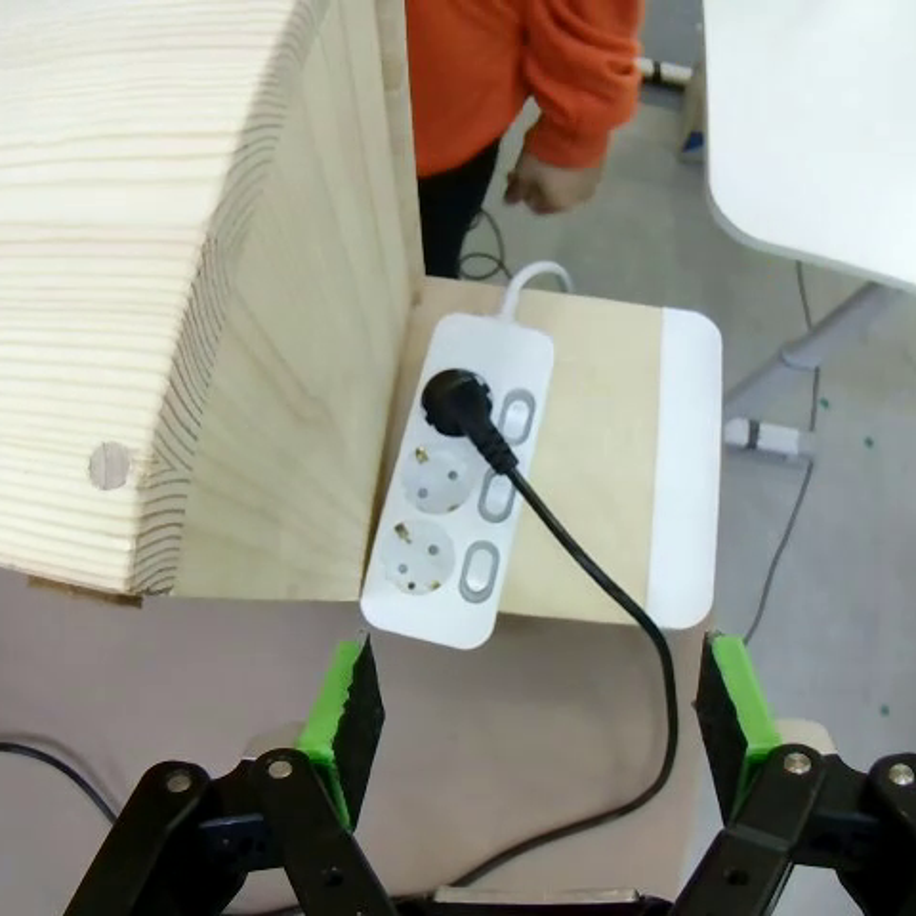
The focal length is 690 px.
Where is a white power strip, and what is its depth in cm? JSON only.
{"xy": [443, 539], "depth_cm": 34.8}
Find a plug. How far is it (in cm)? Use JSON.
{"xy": [457, 399], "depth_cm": 34.7}
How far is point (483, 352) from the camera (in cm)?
37.0
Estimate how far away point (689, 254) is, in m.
1.495
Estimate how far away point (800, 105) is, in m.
0.552
